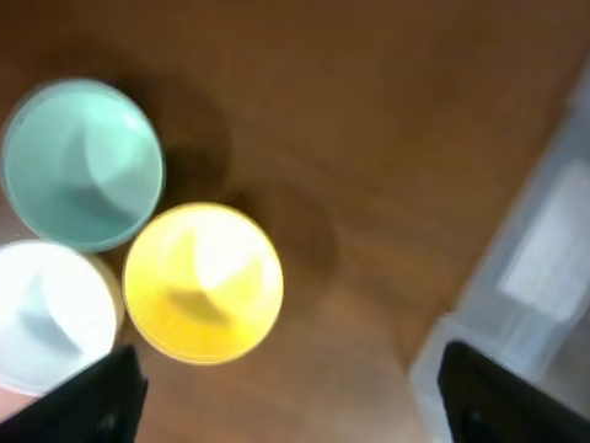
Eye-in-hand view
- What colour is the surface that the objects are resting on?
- The surface is brown.
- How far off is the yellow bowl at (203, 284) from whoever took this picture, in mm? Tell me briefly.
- About 345 mm.
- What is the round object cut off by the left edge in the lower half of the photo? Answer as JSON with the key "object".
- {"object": "white cup"}
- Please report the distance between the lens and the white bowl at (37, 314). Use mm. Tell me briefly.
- Close to 350 mm.
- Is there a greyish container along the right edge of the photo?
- Yes, a greyish container is at the right edge.
